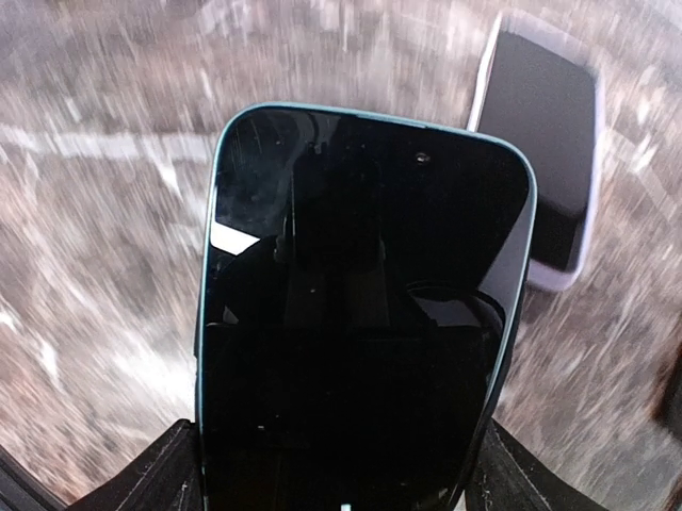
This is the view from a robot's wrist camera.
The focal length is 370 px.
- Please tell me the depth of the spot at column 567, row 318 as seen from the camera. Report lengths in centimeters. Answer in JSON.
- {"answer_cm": 15.6}
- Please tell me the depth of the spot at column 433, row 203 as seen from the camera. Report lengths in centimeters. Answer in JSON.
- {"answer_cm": 7.3}
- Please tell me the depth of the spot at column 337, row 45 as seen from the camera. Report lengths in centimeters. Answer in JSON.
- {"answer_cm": 18.2}
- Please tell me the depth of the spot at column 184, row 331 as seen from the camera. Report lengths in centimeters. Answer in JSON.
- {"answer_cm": 15.8}
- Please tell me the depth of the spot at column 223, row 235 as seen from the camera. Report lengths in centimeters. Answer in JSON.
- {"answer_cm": 7.6}
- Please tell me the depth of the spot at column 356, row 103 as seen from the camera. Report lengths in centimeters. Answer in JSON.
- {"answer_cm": 17.6}
